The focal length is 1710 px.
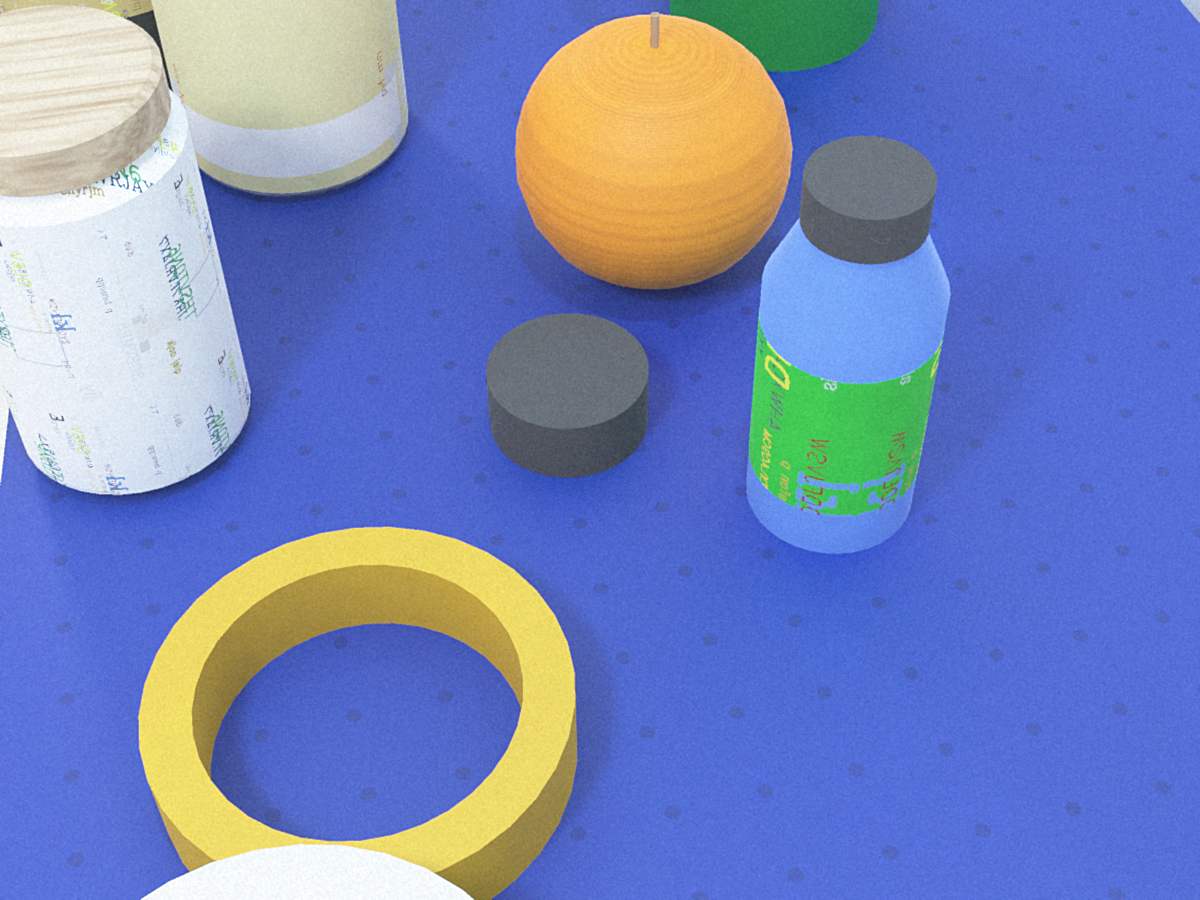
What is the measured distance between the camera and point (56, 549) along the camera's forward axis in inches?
17.92

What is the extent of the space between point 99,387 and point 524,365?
11.3cm

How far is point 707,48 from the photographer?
480 millimetres

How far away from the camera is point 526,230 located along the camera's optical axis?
0.540m

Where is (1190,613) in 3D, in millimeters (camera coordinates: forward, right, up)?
(437, 150, -42)

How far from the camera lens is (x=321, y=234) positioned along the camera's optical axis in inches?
21.25

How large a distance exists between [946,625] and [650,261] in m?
0.132

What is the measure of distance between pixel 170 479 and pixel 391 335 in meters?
0.083

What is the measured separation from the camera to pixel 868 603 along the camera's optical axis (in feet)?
1.443

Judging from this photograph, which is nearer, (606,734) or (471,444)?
(606,734)

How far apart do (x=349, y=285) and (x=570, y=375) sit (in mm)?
93

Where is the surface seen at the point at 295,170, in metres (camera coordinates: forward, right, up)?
(0.540, -0.096, 0.088)

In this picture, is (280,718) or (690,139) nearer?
(280,718)

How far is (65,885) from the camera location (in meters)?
0.389

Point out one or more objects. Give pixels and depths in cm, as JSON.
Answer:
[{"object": "cap", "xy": [568, 394], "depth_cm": 46.3}]

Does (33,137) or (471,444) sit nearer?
(33,137)

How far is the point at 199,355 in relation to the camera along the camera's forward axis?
44.3cm

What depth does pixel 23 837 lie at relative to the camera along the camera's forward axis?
1.304 ft
